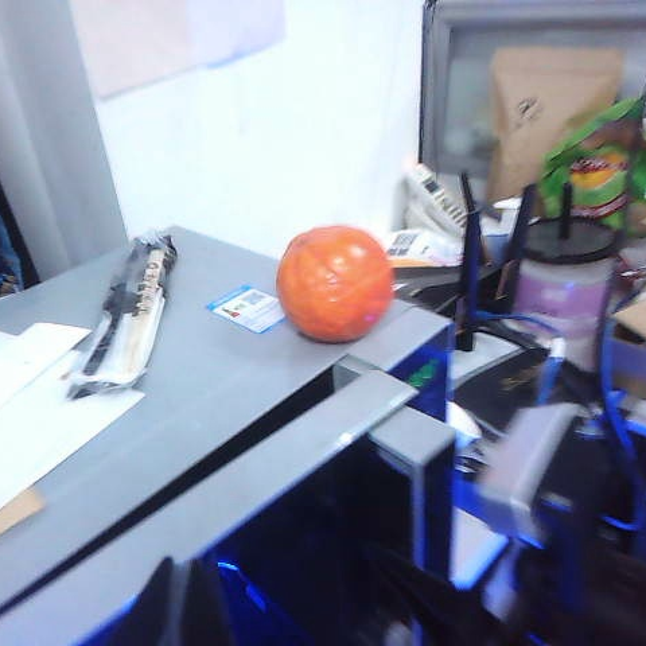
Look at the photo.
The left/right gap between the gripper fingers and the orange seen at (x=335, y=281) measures 6.4 cm right.
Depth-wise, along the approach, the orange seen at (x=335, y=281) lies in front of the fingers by 27.0 cm.
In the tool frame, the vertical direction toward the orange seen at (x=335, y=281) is down.
